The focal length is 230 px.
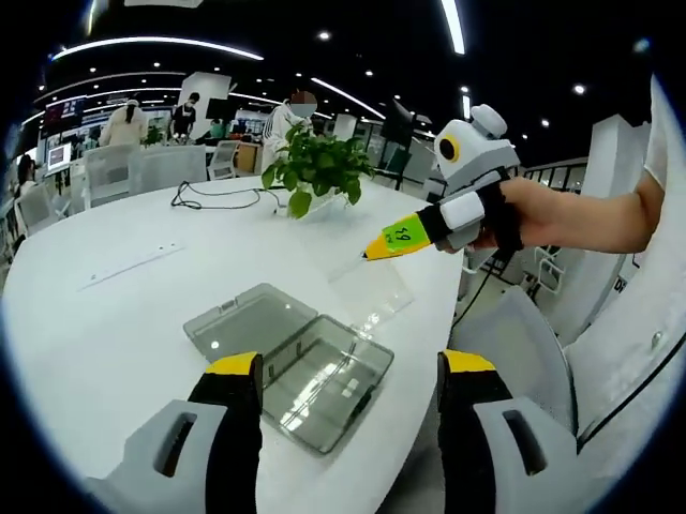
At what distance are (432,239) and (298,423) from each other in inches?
9.16

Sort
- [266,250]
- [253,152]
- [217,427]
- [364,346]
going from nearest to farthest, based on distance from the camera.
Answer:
1. [217,427]
2. [364,346]
3. [266,250]
4. [253,152]

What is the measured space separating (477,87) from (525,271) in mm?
3176

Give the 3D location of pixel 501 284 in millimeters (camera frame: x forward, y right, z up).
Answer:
(2519, 2070, -387)

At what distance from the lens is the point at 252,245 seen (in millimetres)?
511

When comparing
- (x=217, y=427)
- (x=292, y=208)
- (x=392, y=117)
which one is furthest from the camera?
(x=392, y=117)

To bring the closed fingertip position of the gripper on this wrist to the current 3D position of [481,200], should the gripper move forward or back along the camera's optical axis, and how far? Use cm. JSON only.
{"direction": "forward", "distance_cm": 3.6}

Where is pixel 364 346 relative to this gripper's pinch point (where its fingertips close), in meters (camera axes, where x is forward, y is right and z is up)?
(0.167, 0.020, -0.062)

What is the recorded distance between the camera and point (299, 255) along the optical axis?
52.6cm

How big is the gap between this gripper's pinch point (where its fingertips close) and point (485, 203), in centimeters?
15.2

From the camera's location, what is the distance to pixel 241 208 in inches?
28.18

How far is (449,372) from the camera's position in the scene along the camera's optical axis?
3.22 inches

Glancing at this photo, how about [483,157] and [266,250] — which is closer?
[483,157]

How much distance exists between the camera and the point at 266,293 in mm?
344

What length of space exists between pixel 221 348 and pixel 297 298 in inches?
7.09

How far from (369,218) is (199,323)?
74.3 cm

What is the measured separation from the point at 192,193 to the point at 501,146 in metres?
1.015

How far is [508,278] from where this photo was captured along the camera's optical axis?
2.559 meters

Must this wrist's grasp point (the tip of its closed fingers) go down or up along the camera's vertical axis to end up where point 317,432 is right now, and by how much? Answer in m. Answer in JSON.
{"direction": "down", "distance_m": 0.135}

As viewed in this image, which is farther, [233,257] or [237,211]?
[237,211]

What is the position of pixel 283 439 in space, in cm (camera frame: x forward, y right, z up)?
(17.3, -6.8, -19.5)

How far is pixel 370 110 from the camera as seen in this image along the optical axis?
4.977m

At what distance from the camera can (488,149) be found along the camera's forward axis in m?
0.154

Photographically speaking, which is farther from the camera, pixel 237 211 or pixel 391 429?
pixel 237 211

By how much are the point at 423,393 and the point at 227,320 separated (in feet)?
0.962

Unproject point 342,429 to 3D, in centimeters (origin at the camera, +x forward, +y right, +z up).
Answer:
(19.2, -0.5, -19.0)

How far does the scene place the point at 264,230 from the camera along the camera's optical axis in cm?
60.0
